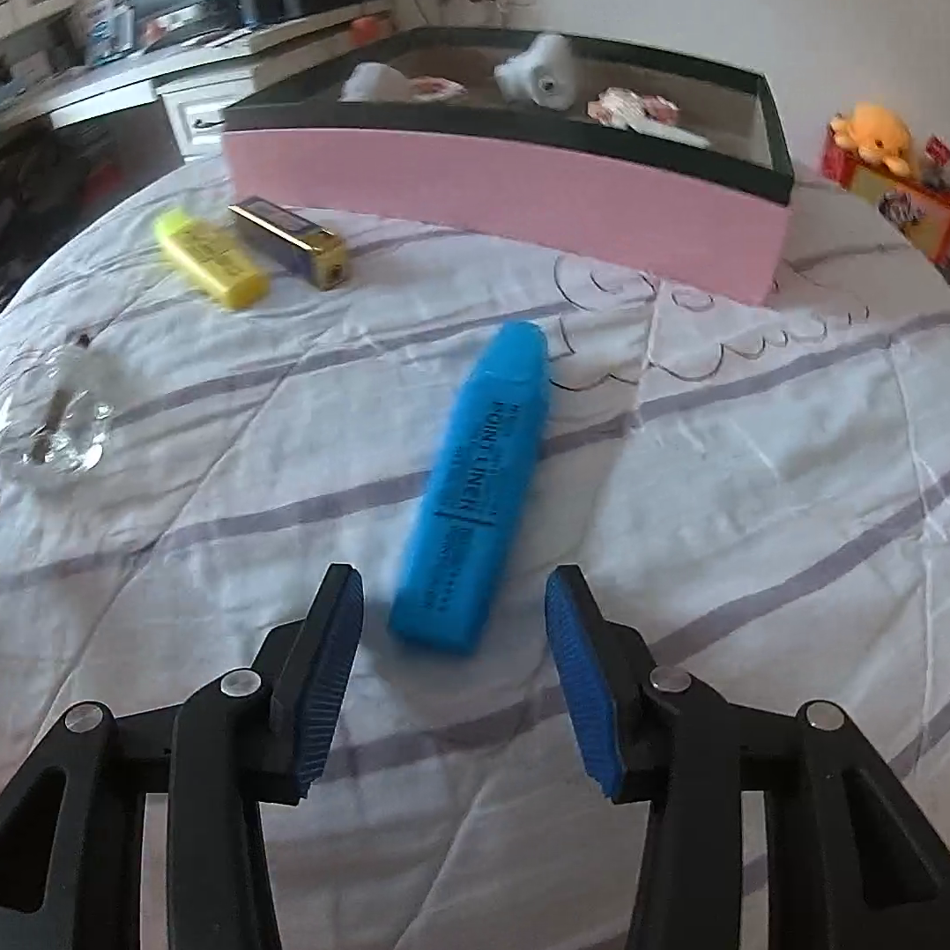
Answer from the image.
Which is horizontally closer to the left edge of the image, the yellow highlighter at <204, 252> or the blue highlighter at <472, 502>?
The yellow highlighter
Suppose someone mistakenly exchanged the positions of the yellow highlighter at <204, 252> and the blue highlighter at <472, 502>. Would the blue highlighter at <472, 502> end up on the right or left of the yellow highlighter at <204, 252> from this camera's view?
Left
